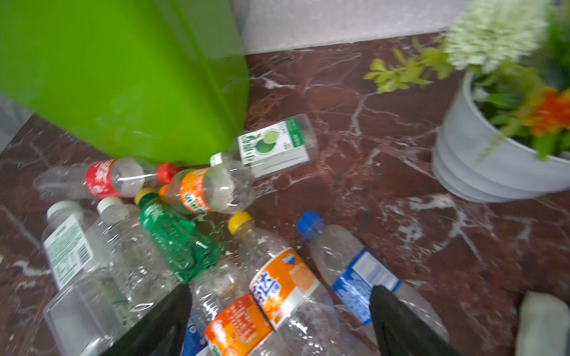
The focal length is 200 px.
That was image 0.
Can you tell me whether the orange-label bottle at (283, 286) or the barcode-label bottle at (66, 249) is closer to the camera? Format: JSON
{"result": "orange-label bottle"}
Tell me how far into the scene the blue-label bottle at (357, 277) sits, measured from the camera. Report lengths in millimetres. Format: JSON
{"result_mm": 188}
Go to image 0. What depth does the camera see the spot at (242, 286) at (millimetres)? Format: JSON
{"result_mm": 217}
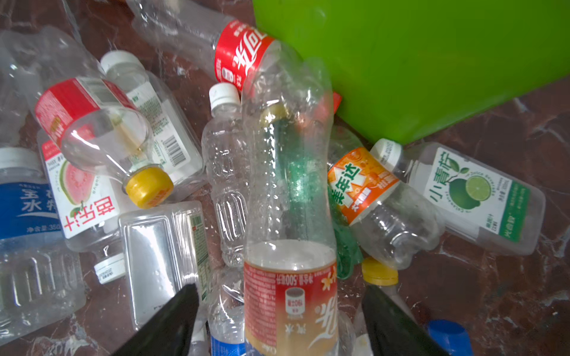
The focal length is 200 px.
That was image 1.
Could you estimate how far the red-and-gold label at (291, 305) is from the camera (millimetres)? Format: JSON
{"result_mm": 107}
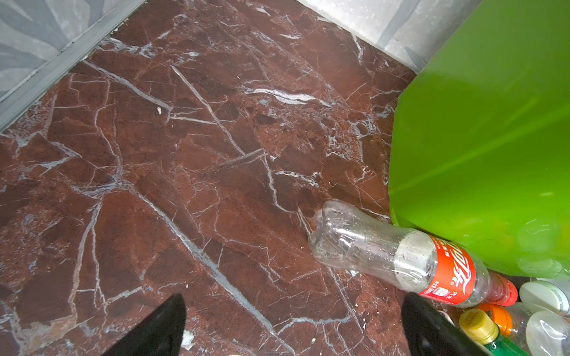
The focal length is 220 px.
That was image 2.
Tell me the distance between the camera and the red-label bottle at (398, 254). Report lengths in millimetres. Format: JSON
{"result_mm": 208}
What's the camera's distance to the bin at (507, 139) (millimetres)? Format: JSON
{"result_mm": 154}
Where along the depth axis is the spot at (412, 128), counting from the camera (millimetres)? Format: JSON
{"result_mm": 280}
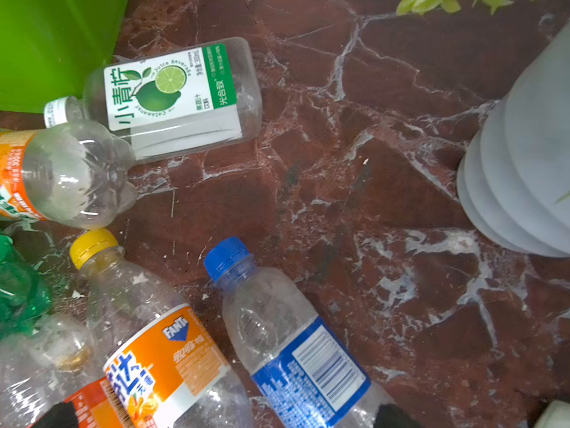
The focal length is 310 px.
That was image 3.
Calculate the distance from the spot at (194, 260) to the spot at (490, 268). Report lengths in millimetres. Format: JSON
{"result_mm": 212}
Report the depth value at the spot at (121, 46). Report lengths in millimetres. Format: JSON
{"result_mm": 275}
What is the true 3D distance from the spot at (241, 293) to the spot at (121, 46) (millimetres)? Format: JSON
{"result_mm": 245}
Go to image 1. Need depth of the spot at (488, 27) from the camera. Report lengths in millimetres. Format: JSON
{"result_mm": 89}
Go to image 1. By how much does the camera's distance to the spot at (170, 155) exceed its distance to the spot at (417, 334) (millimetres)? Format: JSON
{"result_mm": 130}
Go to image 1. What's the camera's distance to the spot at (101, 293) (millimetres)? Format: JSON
{"result_mm": 215}
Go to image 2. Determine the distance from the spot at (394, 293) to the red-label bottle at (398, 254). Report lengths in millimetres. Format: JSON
{"result_mm": 73}
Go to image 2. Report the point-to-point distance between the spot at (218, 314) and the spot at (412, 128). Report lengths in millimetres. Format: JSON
{"result_mm": 300}
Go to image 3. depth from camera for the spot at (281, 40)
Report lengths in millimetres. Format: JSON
{"result_mm": 295}
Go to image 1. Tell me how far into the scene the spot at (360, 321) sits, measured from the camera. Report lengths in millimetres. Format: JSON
{"result_mm": 178}
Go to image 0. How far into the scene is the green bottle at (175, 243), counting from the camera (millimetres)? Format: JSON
{"result_mm": 228}
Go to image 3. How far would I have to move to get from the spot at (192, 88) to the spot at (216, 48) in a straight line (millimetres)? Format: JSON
{"result_mm": 36}
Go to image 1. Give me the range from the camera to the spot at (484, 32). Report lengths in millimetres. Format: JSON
{"result_mm": 91}
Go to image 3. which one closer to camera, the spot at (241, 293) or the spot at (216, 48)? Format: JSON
{"result": "spot at (241, 293)"}
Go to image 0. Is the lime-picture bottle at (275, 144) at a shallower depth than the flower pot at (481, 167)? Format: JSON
{"result": false}
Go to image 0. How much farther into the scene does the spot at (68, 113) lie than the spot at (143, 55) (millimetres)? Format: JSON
{"result_mm": 74}
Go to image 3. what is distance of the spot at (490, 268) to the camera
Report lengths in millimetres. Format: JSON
{"result_mm": 255}
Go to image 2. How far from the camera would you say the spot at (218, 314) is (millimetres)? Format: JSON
{"result_mm": 205}
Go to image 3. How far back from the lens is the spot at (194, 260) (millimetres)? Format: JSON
{"result_mm": 227}
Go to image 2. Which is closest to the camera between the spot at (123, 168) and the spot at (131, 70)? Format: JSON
{"result": "spot at (123, 168)"}
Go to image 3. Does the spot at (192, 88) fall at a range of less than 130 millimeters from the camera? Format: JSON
{"result": false}
